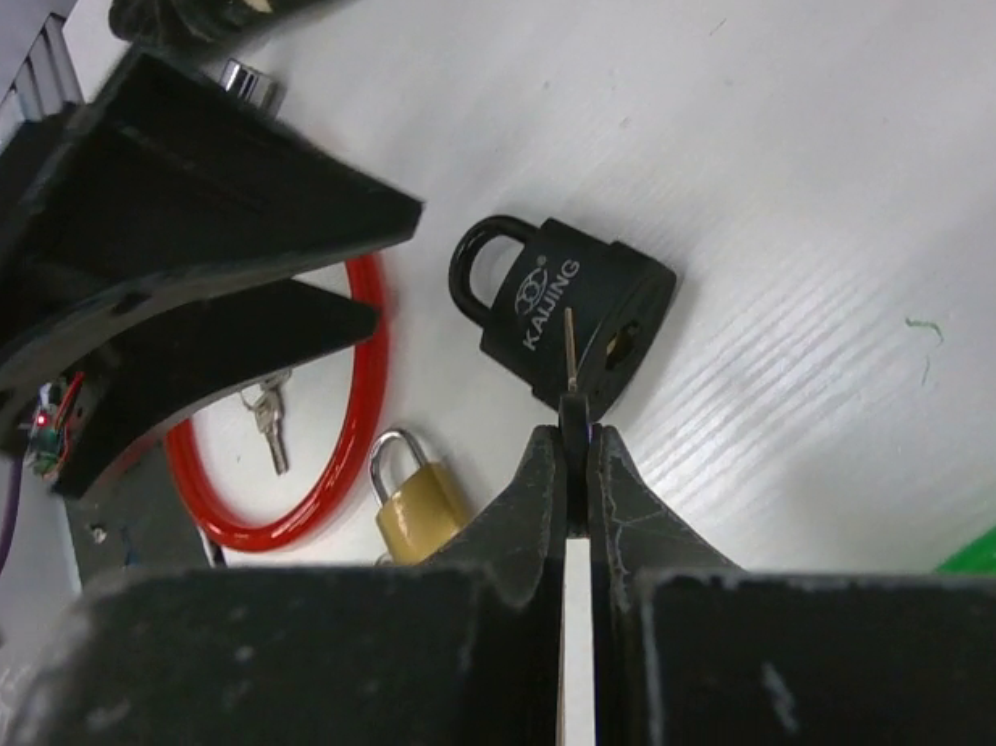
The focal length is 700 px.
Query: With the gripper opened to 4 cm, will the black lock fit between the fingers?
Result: No
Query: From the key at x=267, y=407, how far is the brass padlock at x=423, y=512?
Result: 12.5 cm
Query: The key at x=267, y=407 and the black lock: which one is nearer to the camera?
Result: The black lock
